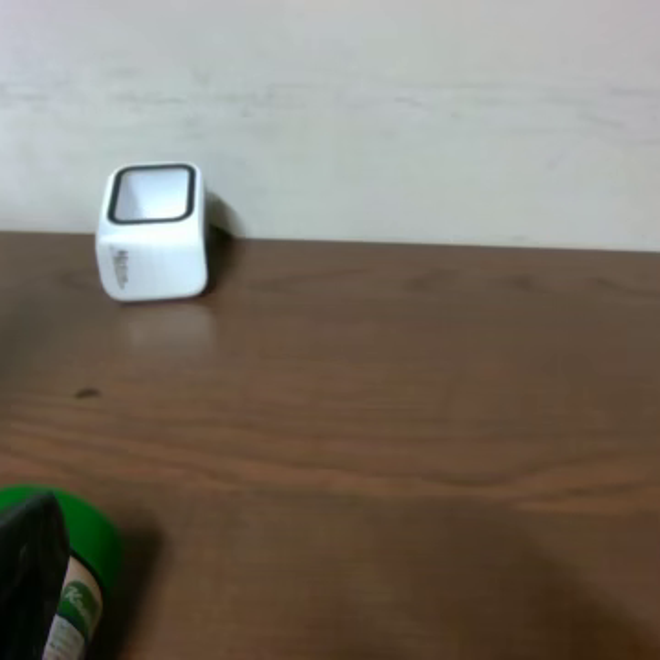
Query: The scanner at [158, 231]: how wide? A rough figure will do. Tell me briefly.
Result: 9 centimeters wide.
